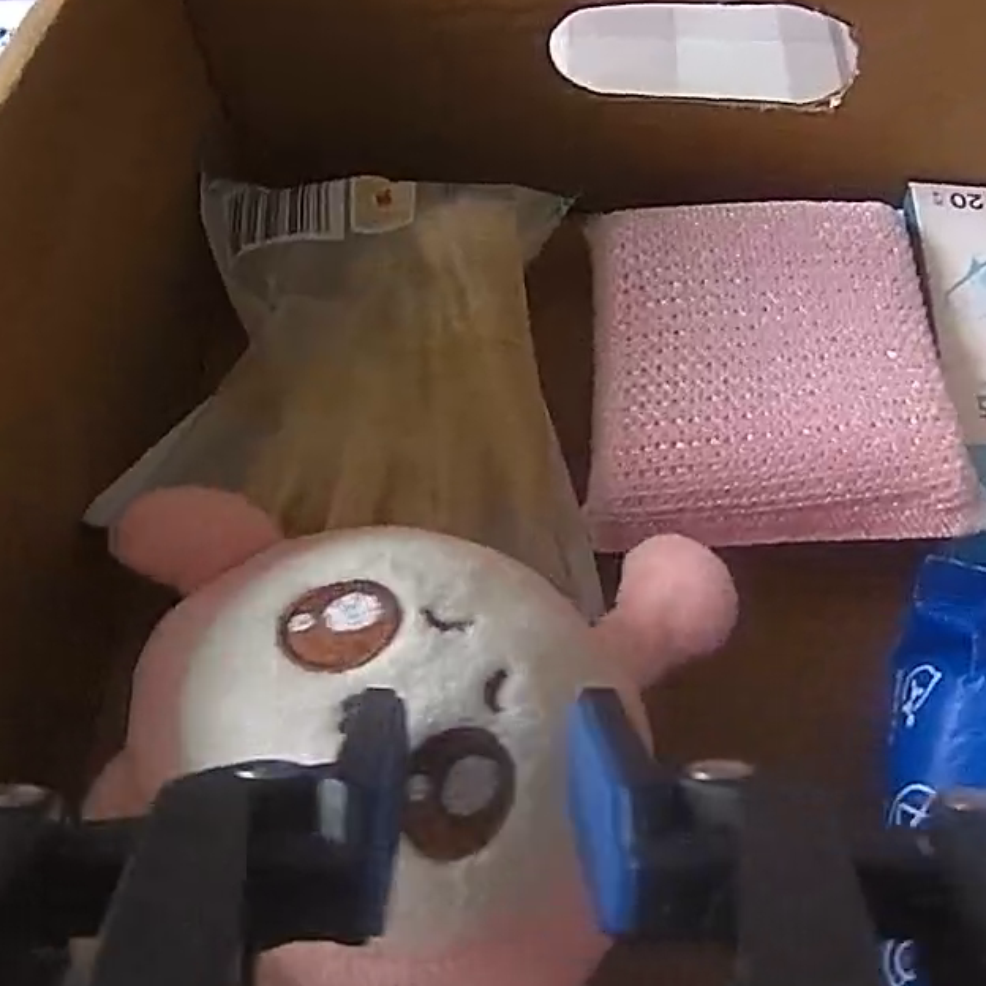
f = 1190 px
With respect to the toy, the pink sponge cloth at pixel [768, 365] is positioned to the right in the frame.
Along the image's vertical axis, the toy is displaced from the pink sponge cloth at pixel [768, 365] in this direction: down.
